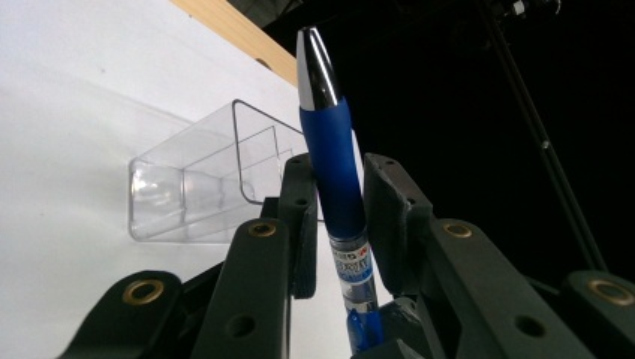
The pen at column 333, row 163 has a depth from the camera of 8.5 cm.
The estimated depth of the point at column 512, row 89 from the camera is 103.6 cm.
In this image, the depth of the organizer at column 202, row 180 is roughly 18.8 cm.
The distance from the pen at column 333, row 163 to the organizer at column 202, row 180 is 12.4 cm.
